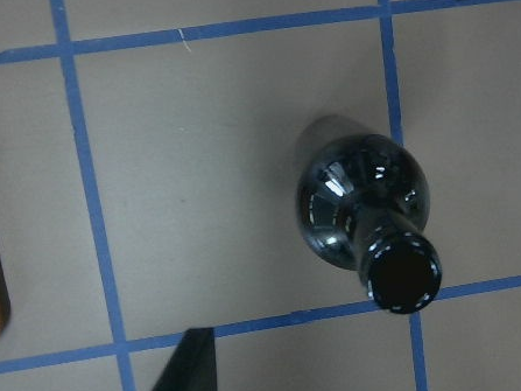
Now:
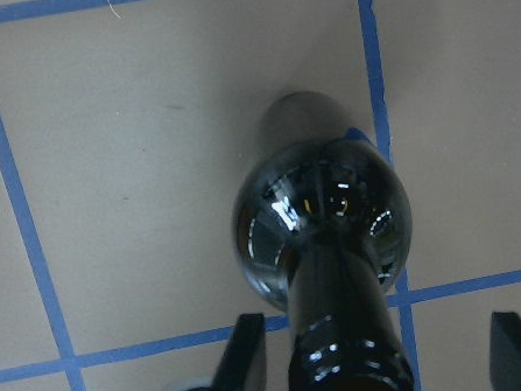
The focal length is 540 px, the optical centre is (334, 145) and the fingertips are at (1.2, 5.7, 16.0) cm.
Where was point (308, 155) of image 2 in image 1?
[351, 146]
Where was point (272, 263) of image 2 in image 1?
[330, 223]
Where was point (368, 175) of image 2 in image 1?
[399, 161]
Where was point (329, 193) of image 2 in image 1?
[370, 169]
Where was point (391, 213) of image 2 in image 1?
[415, 194]
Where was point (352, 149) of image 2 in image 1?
[386, 142]
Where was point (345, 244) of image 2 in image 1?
[385, 201]
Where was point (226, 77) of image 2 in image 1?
[272, 102]
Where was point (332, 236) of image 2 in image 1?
[374, 196]
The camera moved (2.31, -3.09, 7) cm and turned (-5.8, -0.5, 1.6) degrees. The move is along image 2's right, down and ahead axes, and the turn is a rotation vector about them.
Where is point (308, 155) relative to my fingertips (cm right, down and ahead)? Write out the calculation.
In image 1: (351, 146)
Lens distortion: small
Corrected for the turn = (351, 146) rotated by (5.8, 0.5, -1.6) degrees = (355, 91)
Disparity in y = 91 - 155 = -64 px
Pixels from centre = 91 - 145 = -54 px
Depth = (focal length · move down - pixels from centre · move ahead) / disparity = (540 · (-3.09) - (-54) · 7) / (-64) = (-1668.6 - (-378)) / (-64) = -1290.6 / (-64) = 20.2 cm
Right of the camera = (x - centre x) · depth / focal length = (308 - 334) · 20.2 / 540 = -1.0 cm
Down from the camera = (y - centre y) · depth / focal length = (155 - 145) · 20.2 / 540 = 0.4 cm
Offset = (right, down, depth) - fingertips = (-1.0, 0.4, 20.2) - (1.2, 5.7, 16.0) = (-2.2, -5.3, 4.2) cm
Is that point where the fingertips would close? no
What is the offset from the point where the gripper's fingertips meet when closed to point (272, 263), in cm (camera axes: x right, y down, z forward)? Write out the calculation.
In image 1: (330, 223)
Lens distortion: small
Corrected for the turn = (330, 223) rotated by (5.8, 0.5, -1.6) degrees = (336, 168)
Disparity in y = 168 - 263 = -95 px
Pixels from centre = 168 - 145 = 23 px
Depth = (focal length · move down - pixels from centre · move ahead) / disparity = (540 · (-3.09) - 23 · 7) / (-95) = (-1668.6 - 161) / (-95) = -1829.6 / (-95) = 19.3 cm
Right of the camera = (x - centre x) · depth / focal length = (272 - 334) · 19.3 / 540 = -2.2 cm
Down from the camera = (y - centre y) · depth / focal length = (263 - 145) · 19.3 / 540 = 4.2 cm
Offset = (right, down, depth) - fingertips = (-2.2, 4.2, 19.3) - (1.2, 5.7, 16.0) = (-3.4, -1.5, 3.3) cm
Is that point where the fingertips would close? no
